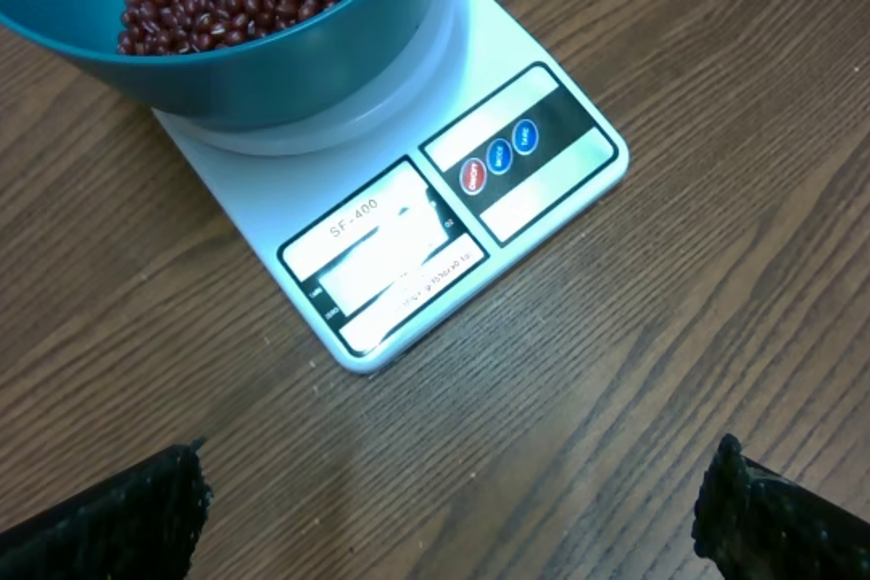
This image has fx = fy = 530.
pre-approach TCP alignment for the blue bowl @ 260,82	6.0 cm left, then 6.0 cm up.
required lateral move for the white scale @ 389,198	Left.
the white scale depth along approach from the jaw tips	13.9 cm.
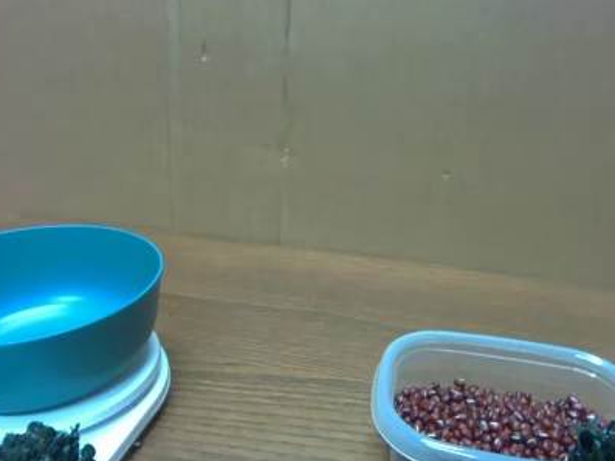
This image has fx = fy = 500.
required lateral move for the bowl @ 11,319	Left.
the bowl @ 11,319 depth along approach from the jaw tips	25.2 cm.
